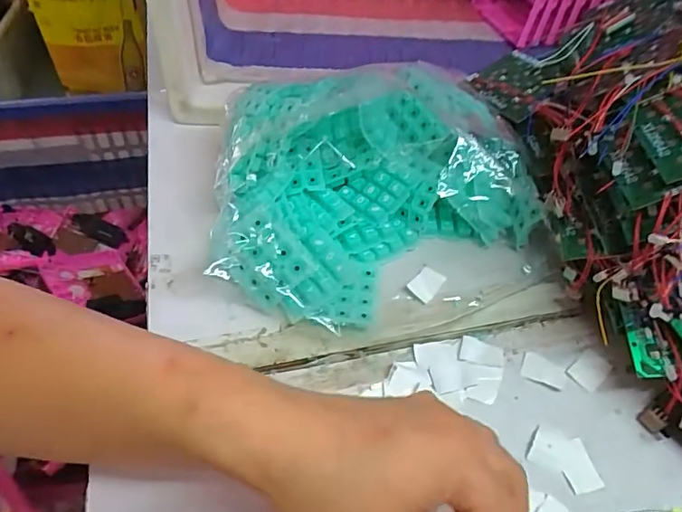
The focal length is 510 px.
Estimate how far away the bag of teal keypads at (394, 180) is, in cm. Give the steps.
Endpoints: (216, 197), (539, 197)
True size ≈ 24.6 cm
Size in the image = 539 − 216 = 323 px
Distance = focal length × true size / size in the image = 510 × 24.6 / 323 = 38.8 cm
